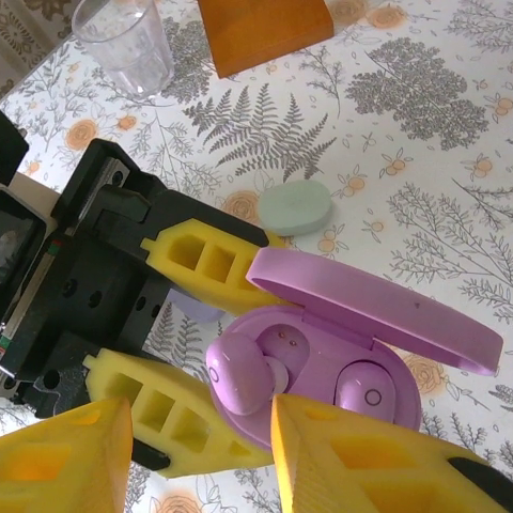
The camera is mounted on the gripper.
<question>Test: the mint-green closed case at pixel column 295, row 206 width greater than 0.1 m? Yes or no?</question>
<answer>No</answer>
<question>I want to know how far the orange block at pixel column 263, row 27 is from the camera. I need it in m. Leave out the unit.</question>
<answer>0.425</answer>
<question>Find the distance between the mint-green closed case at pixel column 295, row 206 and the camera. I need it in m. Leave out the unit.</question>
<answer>0.334</answer>
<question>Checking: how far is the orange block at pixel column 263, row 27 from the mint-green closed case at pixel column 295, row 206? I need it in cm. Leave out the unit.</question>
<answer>21.6</answer>
